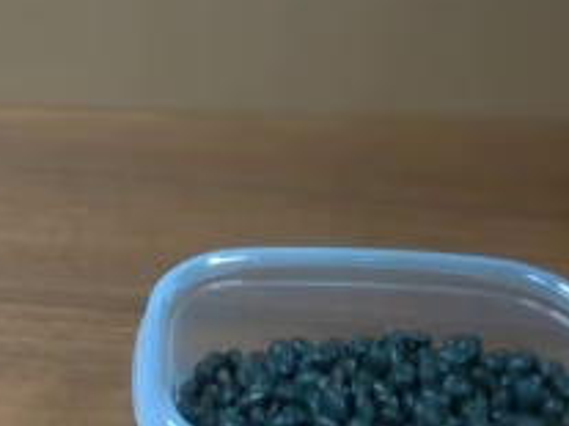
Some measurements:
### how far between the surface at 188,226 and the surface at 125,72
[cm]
16.8cm.

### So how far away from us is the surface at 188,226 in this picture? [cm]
49.7cm.

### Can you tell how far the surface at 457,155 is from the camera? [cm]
60.8cm.

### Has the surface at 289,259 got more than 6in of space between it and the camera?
Yep.

